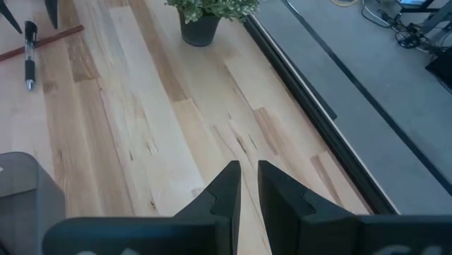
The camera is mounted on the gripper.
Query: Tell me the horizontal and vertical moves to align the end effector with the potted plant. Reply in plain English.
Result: 4.9 centimetres left and 9.7 centimetres up to line up with the potted plant.
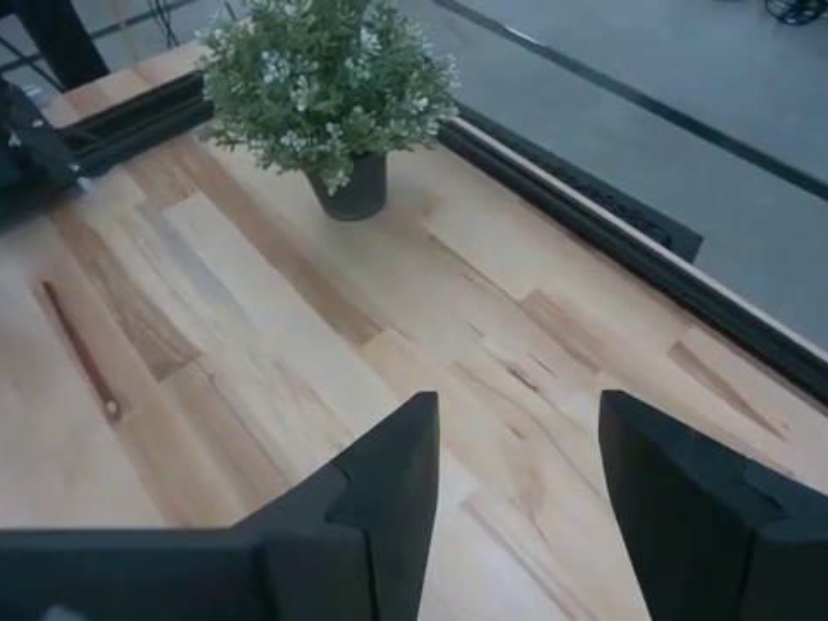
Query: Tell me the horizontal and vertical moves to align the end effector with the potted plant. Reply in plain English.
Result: 10.8 centimetres left and 6.8 centimetres up to line up with the potted plant.
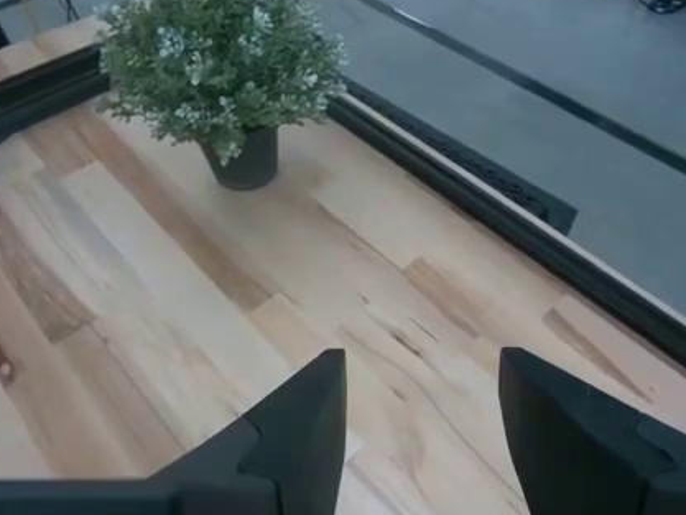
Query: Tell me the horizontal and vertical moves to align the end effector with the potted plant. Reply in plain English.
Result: 12.2 centimetres left and 6.6 centimetres up to line up with the potted plant.
